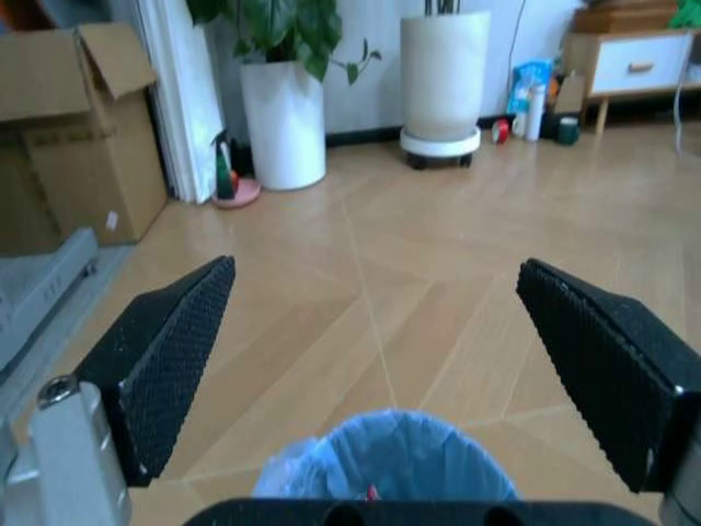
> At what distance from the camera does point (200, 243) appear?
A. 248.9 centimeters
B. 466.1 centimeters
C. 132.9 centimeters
C
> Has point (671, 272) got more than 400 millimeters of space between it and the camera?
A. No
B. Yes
B
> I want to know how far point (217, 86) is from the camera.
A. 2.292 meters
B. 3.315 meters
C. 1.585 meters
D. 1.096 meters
C
